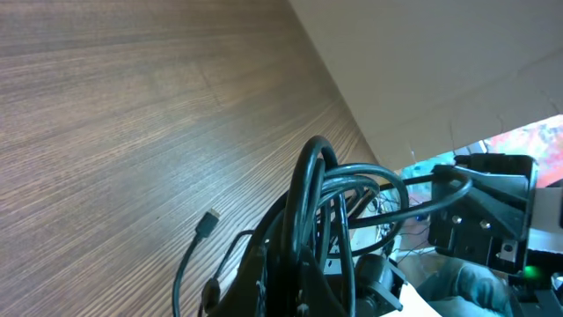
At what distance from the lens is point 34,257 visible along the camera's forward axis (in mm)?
281

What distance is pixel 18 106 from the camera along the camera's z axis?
31.0 cm

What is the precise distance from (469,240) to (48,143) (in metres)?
0.44

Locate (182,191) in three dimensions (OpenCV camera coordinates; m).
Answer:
(-0.145, 0.047, 0.416)

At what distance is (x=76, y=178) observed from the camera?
327 mm

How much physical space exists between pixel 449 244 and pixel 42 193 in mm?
412

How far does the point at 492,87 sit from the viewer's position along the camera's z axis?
0.72 m

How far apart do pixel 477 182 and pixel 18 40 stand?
1.623 feet

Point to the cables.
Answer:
[327, 190]

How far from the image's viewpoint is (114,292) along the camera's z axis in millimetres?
317

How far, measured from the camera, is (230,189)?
0.48 meters

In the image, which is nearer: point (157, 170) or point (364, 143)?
point (157, 170)

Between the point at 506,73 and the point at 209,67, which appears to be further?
the point at 506,73

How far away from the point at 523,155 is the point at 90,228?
438mm

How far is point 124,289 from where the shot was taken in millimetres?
325

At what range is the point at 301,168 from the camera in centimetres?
10.7

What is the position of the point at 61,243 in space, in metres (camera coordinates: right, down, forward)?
(-0.234, 0.089, 0.298)

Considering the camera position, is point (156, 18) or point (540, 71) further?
point (540, 71)
